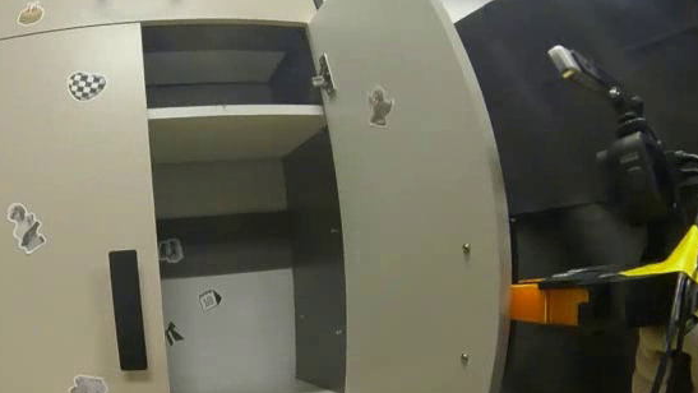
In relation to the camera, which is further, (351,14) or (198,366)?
(198,366)

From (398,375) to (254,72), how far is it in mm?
598

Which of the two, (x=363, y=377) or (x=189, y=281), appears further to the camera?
(x=189, y=281)

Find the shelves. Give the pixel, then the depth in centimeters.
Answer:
(235, 130), 55.4 centimeters

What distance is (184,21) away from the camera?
0.481 metres

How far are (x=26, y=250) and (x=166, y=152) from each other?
0.309 m

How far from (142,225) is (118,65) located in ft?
0.761

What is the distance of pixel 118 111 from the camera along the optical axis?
1.355ft

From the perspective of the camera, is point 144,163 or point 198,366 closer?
point 144,163

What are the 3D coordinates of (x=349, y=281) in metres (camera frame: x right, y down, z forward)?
(0.003, 0.121, 0.520)

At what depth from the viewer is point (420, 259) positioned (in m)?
0.388

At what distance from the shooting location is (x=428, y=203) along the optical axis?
377 mm

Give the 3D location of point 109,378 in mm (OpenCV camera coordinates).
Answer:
(-254, 234, 355)

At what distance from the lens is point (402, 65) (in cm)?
38.8

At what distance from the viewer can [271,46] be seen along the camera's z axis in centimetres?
61.3

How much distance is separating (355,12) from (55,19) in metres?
0.380

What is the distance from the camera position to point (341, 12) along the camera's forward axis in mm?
474

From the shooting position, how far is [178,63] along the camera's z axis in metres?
0.608

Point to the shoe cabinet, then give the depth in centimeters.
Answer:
(138, 0), 45.2 centimeters
